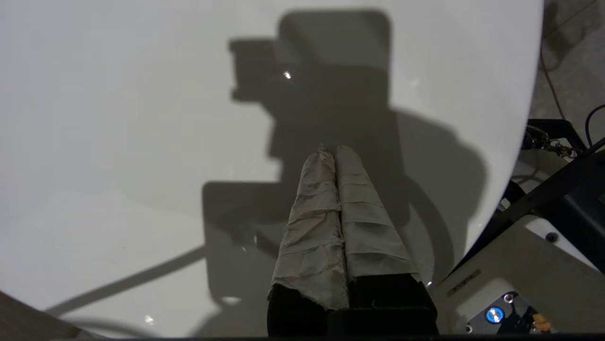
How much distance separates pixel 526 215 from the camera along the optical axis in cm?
31.2
